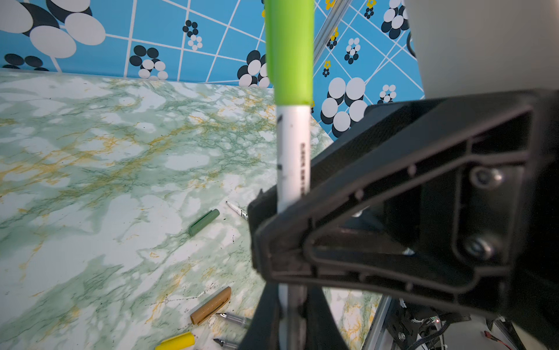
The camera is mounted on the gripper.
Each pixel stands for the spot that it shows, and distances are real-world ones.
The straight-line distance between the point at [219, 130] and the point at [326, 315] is 496 mm.
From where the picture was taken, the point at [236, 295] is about 304 mm away.
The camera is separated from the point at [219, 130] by 502 mm.
